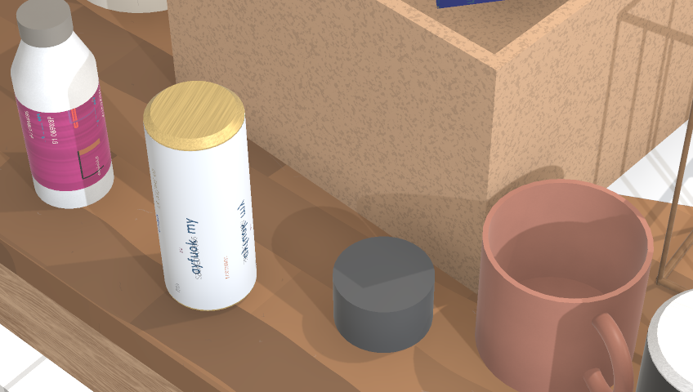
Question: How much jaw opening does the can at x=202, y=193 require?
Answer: Looks like 5.2 cm.

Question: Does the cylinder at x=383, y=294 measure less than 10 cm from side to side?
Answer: Yes

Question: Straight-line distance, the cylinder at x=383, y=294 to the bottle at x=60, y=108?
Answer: ~21.4 cm

